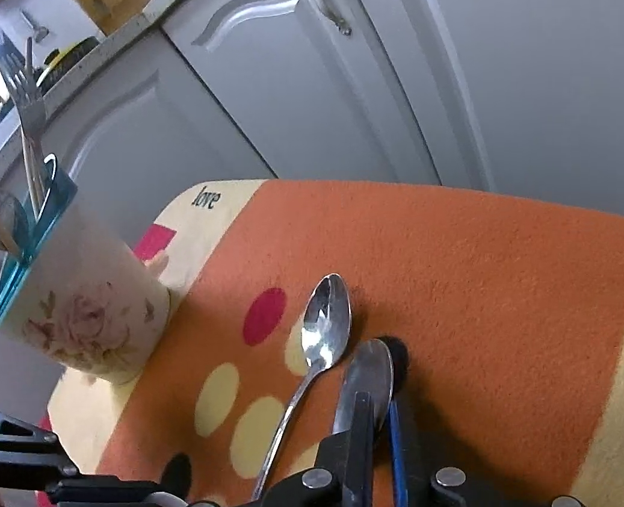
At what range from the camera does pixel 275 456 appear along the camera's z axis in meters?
0.144

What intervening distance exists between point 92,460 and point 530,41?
55.7 centimetres

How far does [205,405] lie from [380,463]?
0.362 ft

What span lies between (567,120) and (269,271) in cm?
38.0

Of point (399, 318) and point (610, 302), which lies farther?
point (399, 318)

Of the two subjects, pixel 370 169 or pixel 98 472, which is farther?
pixel 370 169

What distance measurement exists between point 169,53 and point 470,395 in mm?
814

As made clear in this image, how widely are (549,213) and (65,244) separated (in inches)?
10.38

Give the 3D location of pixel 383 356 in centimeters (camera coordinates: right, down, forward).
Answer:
(2.7, 3.9, 13.4)

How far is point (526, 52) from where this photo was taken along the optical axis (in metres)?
0.311

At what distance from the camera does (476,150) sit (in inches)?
18.93

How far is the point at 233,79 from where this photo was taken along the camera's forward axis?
0.673 meters

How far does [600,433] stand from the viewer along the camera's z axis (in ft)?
0.272

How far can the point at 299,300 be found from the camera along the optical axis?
0.196 m

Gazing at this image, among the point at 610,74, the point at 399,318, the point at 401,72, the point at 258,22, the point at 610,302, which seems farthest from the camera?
the point at 258,22

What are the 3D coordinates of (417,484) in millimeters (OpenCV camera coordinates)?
(23, 52, 69)

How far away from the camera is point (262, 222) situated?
0.872 feet

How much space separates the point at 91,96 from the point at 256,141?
394 millimetres

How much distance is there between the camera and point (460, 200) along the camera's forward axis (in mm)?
180

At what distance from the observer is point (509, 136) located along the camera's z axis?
16.62 inches

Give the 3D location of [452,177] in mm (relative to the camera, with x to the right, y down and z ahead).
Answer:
(222, -129, 563)

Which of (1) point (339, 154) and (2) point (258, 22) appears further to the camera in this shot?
(1) point (339, 154)

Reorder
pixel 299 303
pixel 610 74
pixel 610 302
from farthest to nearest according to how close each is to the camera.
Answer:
pixel 610 74 → pixel 299 303 → pixel 610 302
